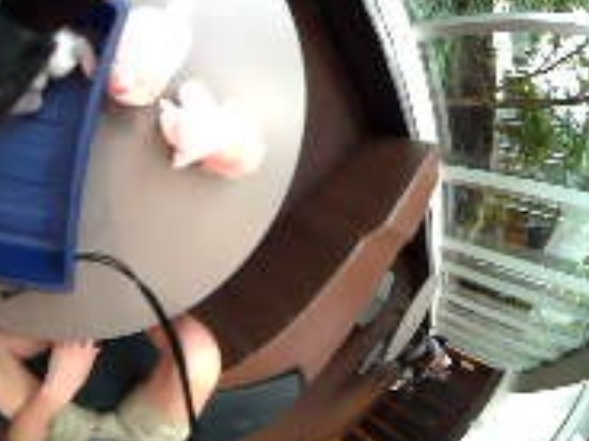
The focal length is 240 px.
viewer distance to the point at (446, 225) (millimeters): 2434
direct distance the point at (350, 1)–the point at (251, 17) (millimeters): 883
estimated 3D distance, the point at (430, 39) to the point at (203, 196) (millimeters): 1520
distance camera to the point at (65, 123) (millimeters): 228
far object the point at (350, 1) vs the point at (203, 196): point at (350, 1)
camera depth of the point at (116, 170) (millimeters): 314
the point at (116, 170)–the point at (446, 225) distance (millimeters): 2852
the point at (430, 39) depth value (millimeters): 1061
